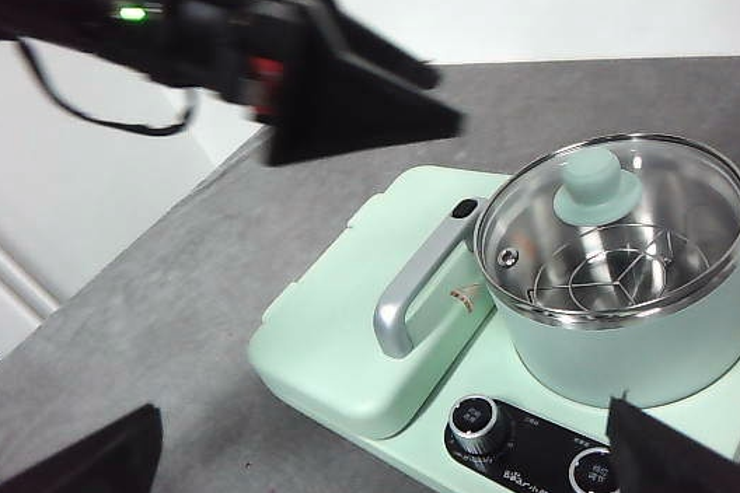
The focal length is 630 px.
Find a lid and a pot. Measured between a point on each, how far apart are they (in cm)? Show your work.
Lid: pixel (617, 230), depth ≈ 37.3 cm
Pot: pixel (622, 258), depth ≈ 37.5 cm
Offset in the image plane ≈ 1.7 cm
Depth offset = 37.5 − 37.3 = 0.2 cm
Distance = √(offset in the image plane² + depth offset²) = √(1.7² + 0.2²) = 1.7 cm
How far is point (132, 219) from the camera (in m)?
1.552
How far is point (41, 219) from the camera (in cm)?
139.8
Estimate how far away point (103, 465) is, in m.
0.100
